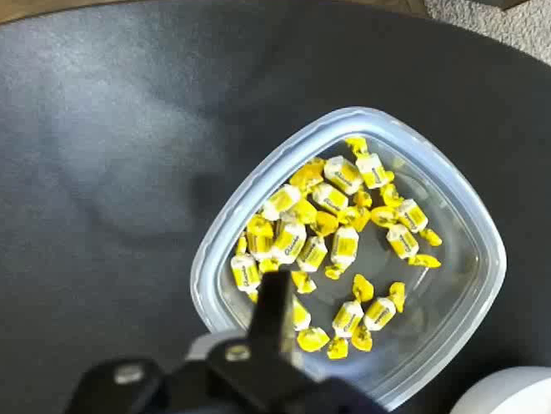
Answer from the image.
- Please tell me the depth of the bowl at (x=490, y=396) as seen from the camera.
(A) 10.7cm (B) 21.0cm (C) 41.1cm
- (C)
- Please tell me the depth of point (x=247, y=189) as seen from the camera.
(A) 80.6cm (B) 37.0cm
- (B)
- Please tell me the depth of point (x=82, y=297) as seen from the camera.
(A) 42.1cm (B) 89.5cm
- (A)
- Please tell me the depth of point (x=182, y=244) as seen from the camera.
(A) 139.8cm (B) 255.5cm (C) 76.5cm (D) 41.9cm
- (D)
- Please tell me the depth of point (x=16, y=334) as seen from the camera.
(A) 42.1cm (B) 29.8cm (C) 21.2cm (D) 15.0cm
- (A)
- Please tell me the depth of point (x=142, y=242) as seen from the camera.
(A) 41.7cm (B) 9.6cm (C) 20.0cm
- (A)
